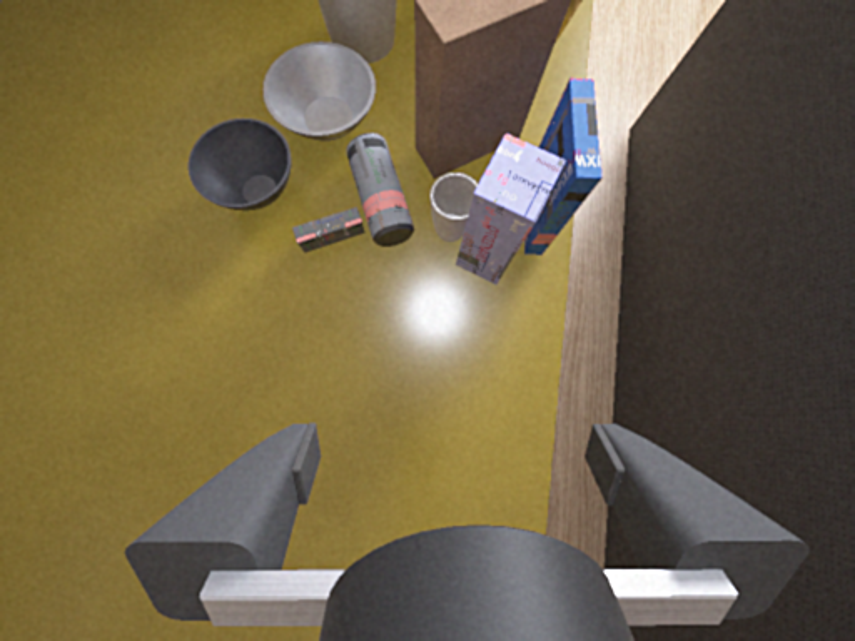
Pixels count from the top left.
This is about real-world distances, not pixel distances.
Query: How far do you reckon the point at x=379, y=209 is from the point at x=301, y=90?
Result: About 0.227m.
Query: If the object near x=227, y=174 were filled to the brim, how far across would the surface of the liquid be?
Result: About 0.112m.
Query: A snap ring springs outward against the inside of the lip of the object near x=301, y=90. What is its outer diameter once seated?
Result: About 0.129m.
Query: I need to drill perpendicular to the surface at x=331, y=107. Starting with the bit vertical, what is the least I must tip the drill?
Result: About 0 degrees.
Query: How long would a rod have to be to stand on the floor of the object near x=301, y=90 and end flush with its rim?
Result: About 0.052m.
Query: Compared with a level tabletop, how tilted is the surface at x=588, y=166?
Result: About 0 degrees.
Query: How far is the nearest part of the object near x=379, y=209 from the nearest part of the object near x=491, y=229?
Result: About 0.062m.
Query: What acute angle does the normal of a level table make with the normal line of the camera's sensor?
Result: About 13 degrees.
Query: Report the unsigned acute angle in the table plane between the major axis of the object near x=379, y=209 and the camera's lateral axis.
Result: About 73 degrees.
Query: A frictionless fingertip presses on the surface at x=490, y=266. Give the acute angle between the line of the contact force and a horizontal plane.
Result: About 0 degrees.
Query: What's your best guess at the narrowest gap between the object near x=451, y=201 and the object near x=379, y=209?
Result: About 0.024m.
